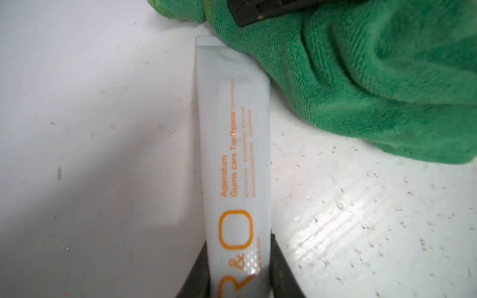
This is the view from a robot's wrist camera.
<question>In the wrist-mounted camera's frame, is an up or a down shift needed to point at the toothpaste tube located at (232, 129)?</question>
<answer>up</answer>
<question>Give the along-axis distance from the fingertip plane to the toothpaste tube located at (232, 129).</question>
<answer>16mm</answer>
